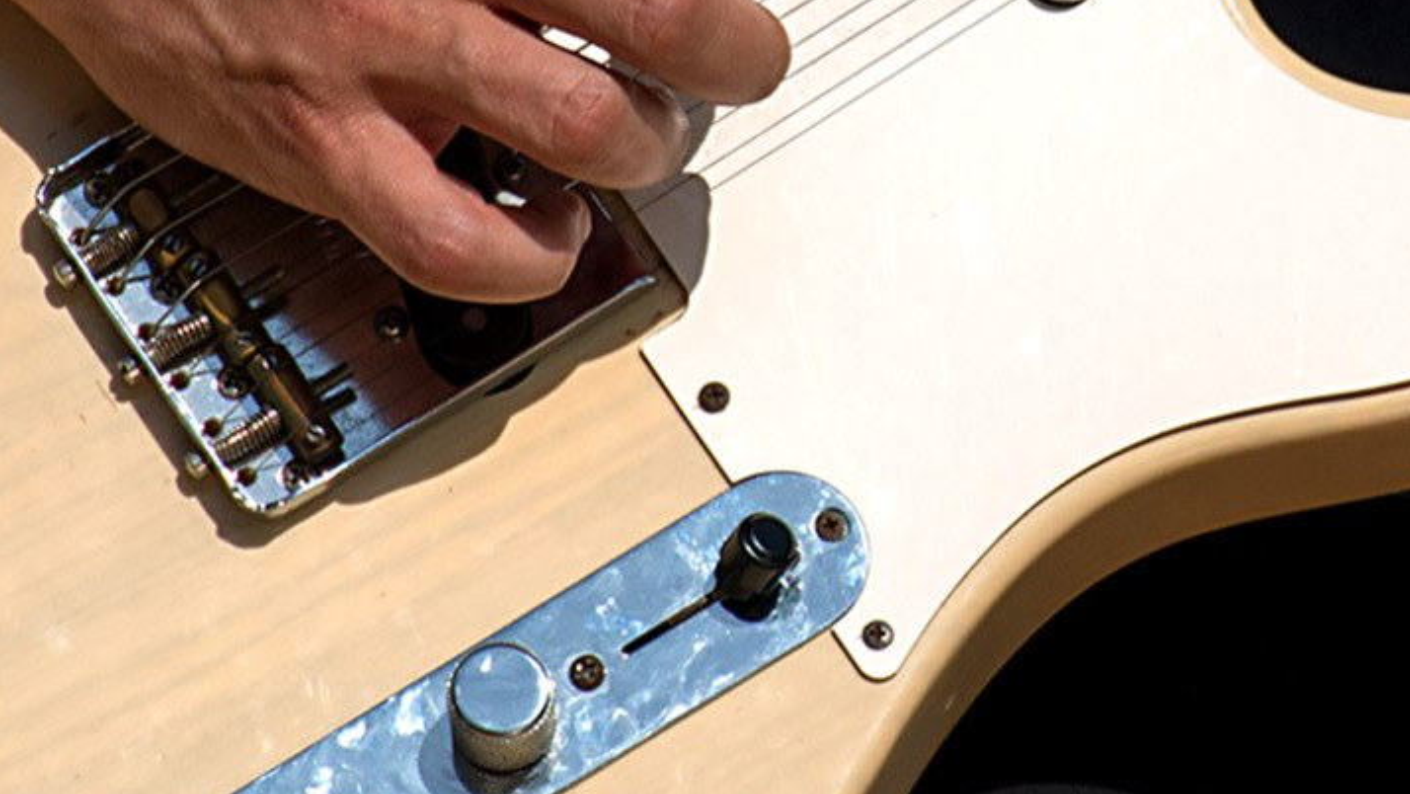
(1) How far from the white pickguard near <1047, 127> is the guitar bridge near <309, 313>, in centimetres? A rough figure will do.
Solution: 14 centimetres
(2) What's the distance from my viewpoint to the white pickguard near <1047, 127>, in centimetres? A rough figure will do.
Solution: 95 centimetres
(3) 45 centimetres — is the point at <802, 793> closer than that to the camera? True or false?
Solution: false
